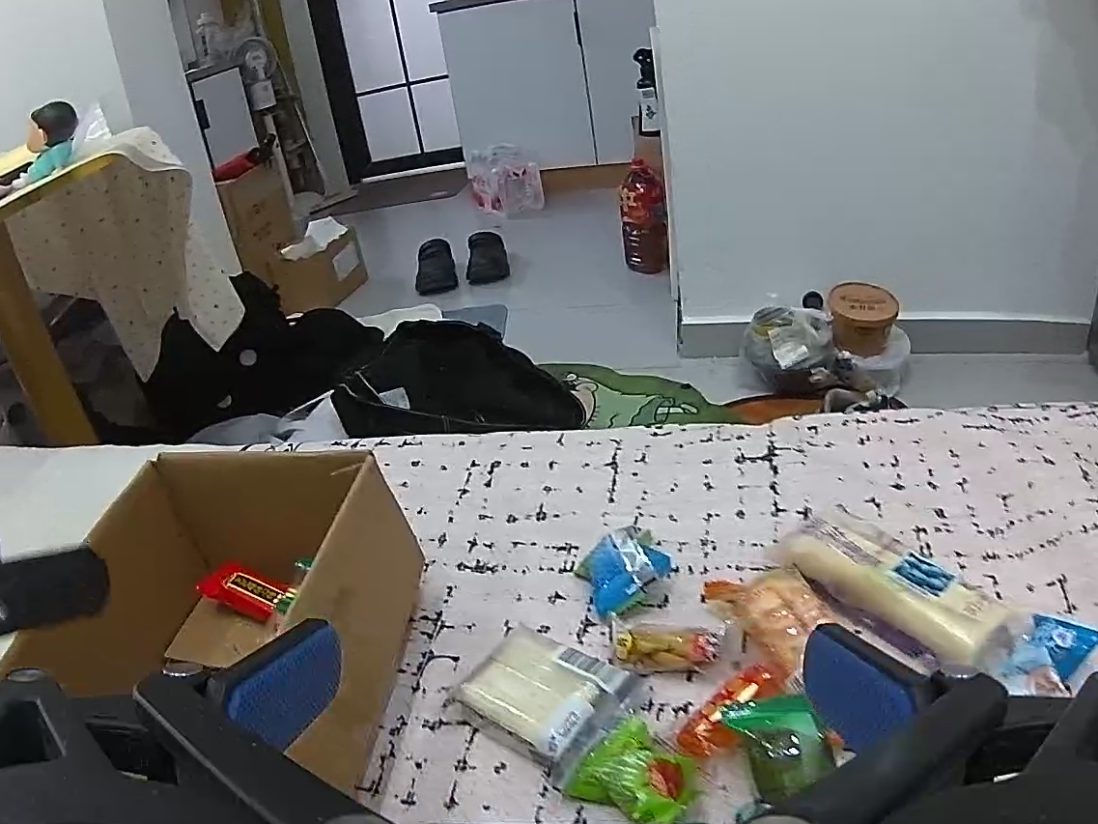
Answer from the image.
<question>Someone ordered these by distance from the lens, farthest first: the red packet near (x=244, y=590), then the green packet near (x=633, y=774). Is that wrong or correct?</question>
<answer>Correct.</answer>
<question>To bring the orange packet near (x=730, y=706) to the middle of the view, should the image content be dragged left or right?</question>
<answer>Left.</answer>
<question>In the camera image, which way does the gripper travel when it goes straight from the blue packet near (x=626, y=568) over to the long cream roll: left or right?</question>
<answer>Right.</answer>
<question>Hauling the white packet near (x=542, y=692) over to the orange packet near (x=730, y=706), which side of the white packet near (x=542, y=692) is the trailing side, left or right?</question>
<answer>Left.</answer>
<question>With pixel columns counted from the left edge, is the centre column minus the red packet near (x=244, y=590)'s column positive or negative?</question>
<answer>Positive.</answer>
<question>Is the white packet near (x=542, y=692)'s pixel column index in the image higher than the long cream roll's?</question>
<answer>No.</answer>
